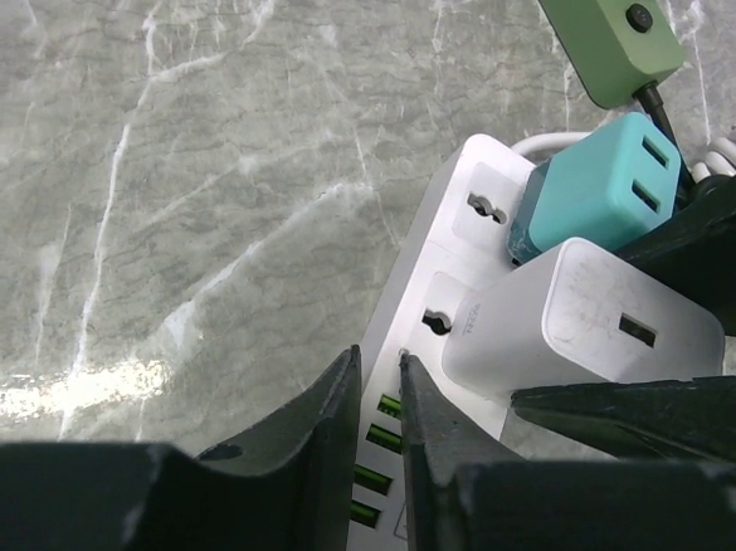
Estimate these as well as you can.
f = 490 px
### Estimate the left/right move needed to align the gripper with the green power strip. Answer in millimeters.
right: 114

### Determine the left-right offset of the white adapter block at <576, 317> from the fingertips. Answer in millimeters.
right: 47

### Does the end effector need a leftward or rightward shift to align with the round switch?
right

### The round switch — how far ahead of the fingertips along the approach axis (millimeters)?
193

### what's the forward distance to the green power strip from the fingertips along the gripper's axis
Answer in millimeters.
176

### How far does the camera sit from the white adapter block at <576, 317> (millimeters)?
114

